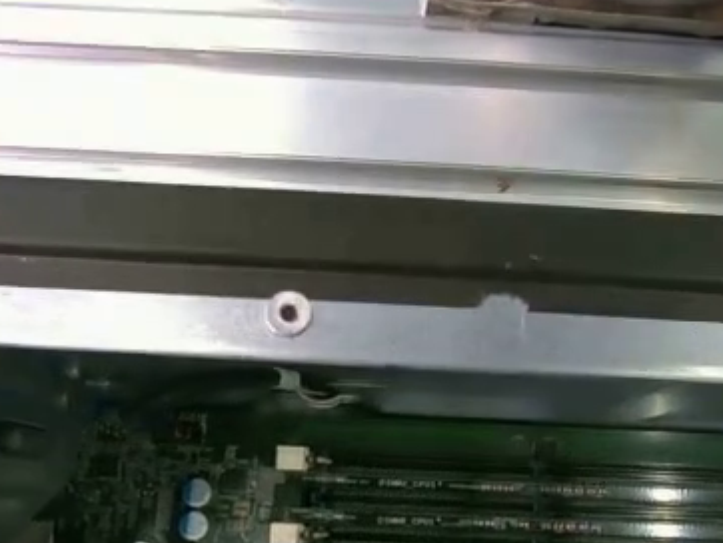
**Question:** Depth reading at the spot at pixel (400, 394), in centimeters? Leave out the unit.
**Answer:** 22.5

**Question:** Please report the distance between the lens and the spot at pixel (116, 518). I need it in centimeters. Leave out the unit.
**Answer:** 22.3

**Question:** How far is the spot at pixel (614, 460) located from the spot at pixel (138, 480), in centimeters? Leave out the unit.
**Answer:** 13.9

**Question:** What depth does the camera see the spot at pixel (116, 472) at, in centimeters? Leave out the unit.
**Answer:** 22.6

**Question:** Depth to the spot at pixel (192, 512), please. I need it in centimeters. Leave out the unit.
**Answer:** 21.5

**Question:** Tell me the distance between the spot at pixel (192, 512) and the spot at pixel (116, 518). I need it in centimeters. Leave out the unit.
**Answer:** 2.5

